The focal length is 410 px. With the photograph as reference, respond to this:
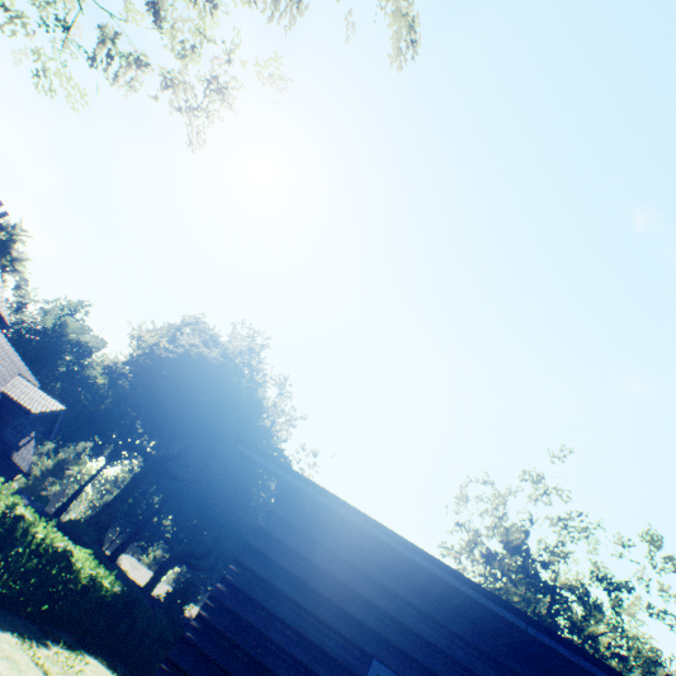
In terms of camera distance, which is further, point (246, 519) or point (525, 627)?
point (246, 519)

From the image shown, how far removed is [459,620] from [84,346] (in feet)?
243

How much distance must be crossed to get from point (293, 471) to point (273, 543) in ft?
4.58

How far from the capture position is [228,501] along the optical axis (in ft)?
170

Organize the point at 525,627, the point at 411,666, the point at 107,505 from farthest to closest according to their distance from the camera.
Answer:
the point at 107,505 → the point at 411,666 → the point at 525,627

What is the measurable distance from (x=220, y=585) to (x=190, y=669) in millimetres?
819

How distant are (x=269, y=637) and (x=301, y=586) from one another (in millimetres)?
619

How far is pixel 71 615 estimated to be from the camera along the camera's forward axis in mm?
17711

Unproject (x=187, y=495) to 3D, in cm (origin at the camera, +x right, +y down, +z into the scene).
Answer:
(-1957, 2049, 5473)

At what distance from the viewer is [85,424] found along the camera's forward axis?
181ft

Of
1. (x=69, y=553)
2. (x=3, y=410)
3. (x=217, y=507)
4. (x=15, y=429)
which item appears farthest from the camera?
(x=217, y=507)

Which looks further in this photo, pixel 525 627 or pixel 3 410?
pixel 3 410

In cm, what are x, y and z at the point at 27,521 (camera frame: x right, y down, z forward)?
(-943, 559, 1303)

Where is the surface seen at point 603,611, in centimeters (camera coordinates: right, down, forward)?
(1809, 1863, 2744)

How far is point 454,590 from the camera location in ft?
14.8

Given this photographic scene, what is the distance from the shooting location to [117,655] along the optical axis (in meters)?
21.8

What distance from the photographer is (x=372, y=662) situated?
492 cm

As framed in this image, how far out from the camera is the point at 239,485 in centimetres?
5225

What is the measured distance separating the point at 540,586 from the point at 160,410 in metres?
44.0

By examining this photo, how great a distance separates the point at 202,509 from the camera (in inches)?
2301

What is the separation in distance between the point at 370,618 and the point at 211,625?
194 cm

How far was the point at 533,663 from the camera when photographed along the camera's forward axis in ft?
16.6

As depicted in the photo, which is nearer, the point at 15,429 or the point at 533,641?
the point at 533,641
